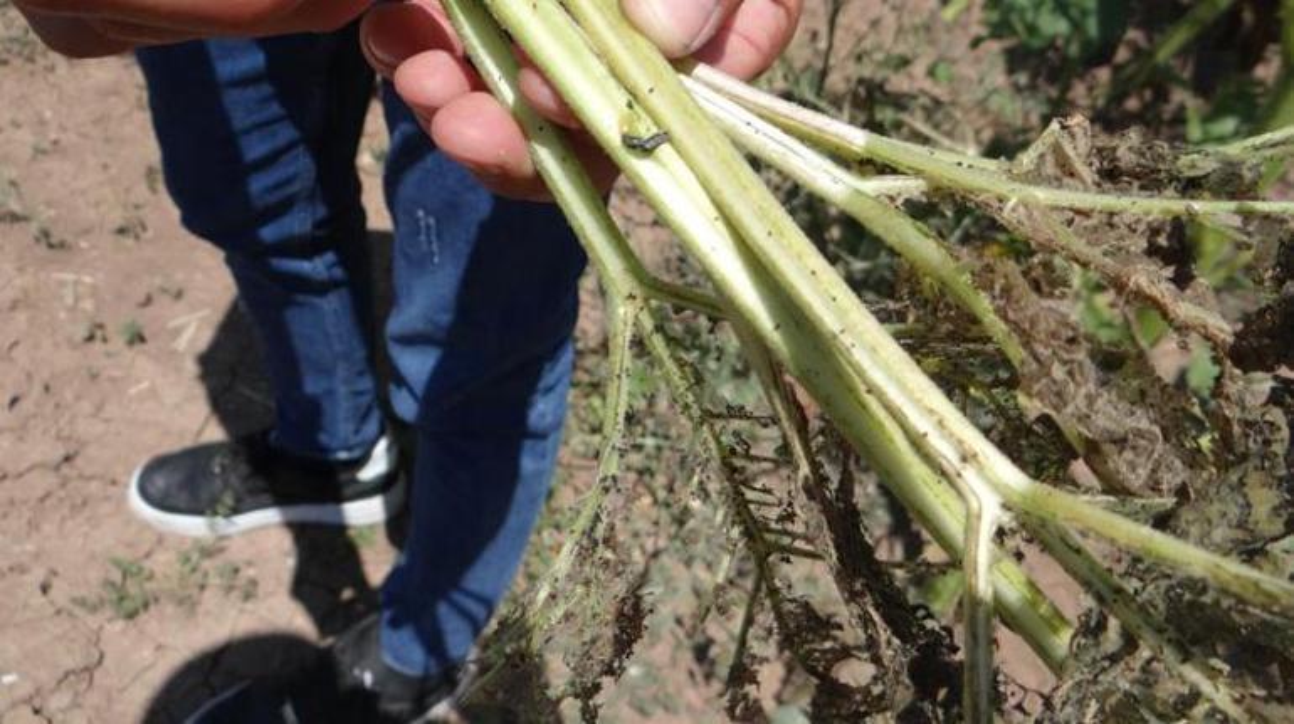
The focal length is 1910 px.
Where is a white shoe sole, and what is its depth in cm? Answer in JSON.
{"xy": [273, 514], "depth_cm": 203.1}
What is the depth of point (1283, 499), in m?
1.082
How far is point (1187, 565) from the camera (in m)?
1.062
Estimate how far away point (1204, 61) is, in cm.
274.8
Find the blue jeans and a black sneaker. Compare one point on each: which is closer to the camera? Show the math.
Blue jeans: pixel (436, 325), depth ≈ 155.0 cm
Black sneaker: pixel (264, 489), depth ≈ 201.7 cm
Compare the depths: 155.0 < 201.7
Closer to the camera: blue jeans
